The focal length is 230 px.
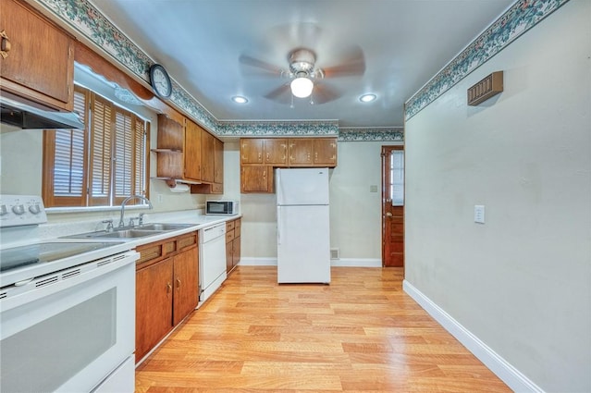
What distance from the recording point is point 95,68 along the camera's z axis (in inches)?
60.2

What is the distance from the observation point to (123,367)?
1257 mm

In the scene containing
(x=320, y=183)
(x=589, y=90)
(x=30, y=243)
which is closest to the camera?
(x=589, y=90)

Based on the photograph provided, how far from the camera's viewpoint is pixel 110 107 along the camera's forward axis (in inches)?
80.5

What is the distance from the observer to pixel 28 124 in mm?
1349

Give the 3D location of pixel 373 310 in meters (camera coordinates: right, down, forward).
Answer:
(0.81, 1.18, 2.42)

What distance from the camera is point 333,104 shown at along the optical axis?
289cm

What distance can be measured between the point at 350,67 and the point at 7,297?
96.1 inches

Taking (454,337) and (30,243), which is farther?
(454,337)

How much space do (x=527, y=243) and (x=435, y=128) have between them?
4.25ft

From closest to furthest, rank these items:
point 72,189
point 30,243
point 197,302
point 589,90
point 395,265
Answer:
point 589,90
point 30,243
point 72,189
point 197,302
point 395,265

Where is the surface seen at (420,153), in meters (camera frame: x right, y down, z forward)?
(1.35, -0.46, 2.51)

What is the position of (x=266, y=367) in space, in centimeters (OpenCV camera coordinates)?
(-20, 118, 161)

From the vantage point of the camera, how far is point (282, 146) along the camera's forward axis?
3.65 m

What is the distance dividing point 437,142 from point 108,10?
2.69 metres

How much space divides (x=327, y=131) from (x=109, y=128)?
2664 mm

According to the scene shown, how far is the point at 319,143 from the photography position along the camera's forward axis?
11.9 feet

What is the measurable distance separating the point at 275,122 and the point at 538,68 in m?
2.87

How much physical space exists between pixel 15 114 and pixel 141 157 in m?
1.23

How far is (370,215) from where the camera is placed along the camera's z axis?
3.97 meters

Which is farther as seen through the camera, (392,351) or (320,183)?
(320,183)

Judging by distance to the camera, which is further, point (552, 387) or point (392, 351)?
point (392, 351)

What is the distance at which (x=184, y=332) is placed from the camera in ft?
6.61
